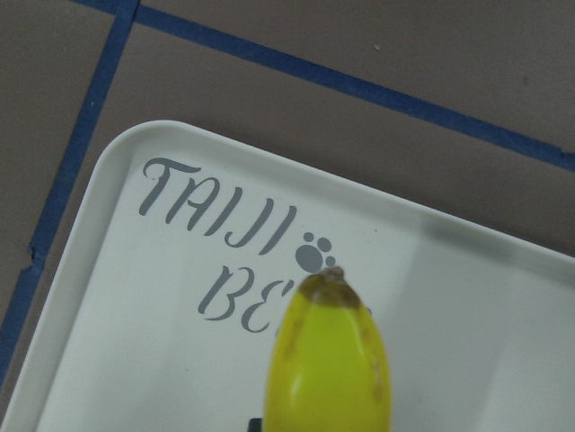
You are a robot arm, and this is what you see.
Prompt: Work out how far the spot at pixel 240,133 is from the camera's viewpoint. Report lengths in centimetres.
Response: around 21.1cm

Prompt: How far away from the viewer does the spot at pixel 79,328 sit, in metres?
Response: around 0.201m

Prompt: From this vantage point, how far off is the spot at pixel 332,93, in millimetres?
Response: around 213mm

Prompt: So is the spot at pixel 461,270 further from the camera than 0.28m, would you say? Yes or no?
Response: no

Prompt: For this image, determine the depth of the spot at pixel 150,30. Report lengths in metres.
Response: around 0.213m

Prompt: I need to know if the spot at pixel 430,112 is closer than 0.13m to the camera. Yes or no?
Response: no

